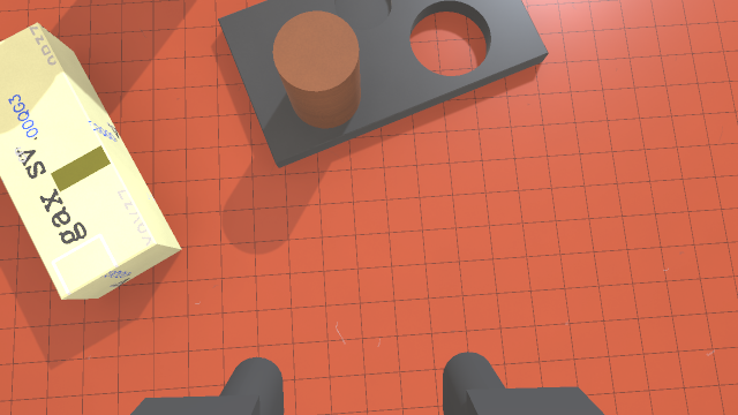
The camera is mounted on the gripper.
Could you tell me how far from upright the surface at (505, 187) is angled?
about 90°
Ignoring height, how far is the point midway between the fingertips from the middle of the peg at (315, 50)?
about 4.8 inches
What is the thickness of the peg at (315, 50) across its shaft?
about 1.4 inches
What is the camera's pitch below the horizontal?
about 81°
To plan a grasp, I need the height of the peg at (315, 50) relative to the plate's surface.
about 1.8 inches
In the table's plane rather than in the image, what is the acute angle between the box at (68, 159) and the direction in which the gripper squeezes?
about 60°
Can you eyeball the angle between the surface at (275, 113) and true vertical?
about 90°
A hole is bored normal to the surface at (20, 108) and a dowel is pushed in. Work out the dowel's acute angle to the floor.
about 90°
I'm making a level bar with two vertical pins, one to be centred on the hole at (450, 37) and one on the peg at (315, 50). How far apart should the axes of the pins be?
about 2.7 inches
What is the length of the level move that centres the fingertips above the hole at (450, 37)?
about 6.2 inches
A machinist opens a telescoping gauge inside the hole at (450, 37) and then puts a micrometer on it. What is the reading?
about 1.6 inches
